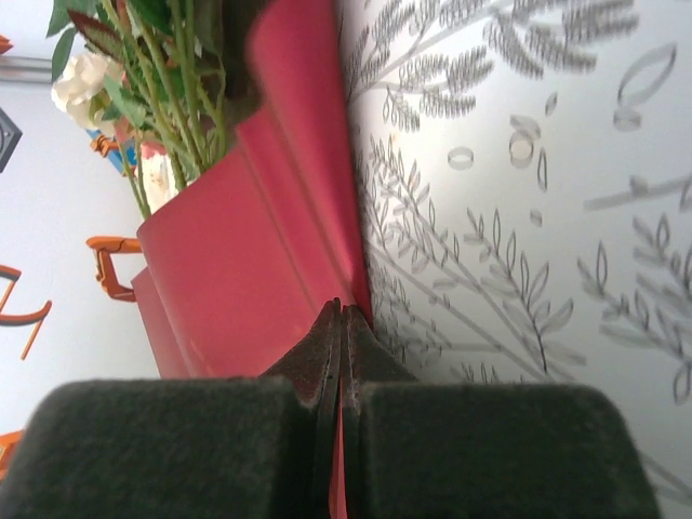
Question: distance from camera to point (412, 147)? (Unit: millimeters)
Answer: 112 mm or so.

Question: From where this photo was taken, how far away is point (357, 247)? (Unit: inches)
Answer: Somewhere near 5.6 in.

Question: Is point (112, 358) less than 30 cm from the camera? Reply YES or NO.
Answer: NO

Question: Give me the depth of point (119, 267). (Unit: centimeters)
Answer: 76.5 cm from the camera.

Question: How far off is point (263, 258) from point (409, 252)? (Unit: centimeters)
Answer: Just about 8.2 cm.

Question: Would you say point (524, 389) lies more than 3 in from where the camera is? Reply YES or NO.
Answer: NO

